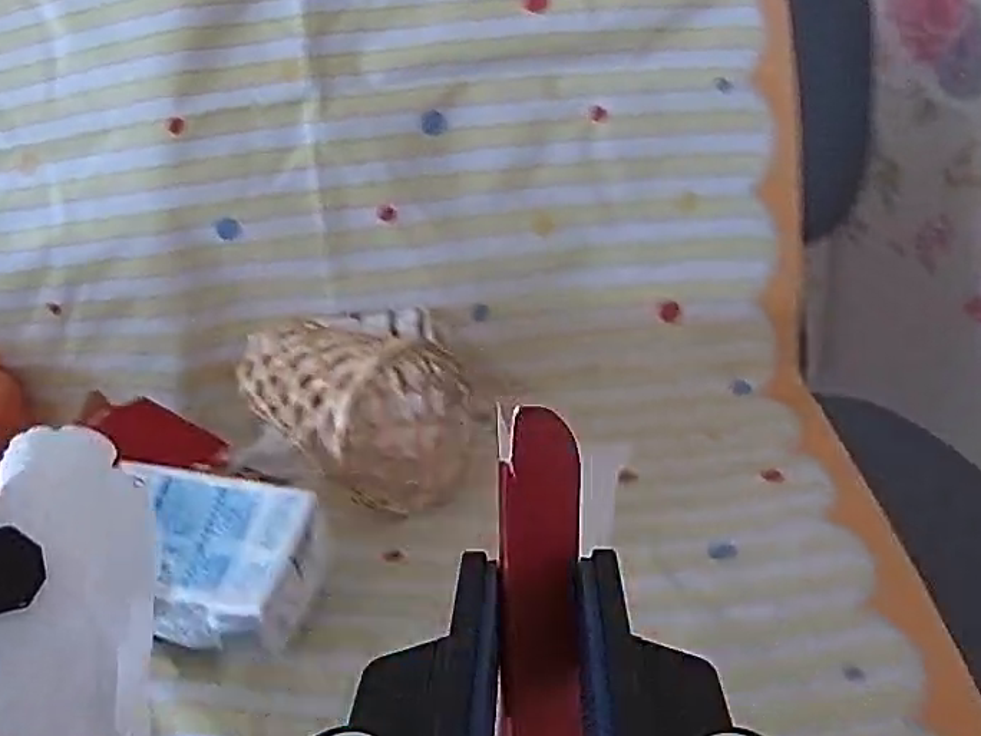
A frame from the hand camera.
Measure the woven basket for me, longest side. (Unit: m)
0.128 metres.
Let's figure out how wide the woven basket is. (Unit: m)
0.089 metres.
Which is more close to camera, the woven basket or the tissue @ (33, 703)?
The tissue.
